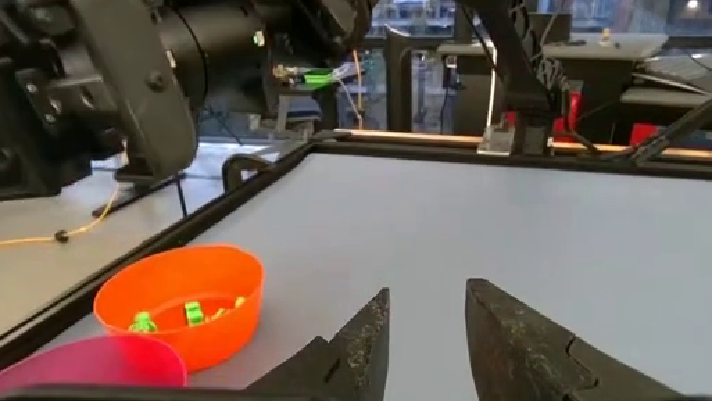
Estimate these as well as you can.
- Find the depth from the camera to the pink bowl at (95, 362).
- 27.9 cm
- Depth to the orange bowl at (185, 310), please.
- 36.7 cm
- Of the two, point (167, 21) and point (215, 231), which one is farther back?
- Point (215, 231)
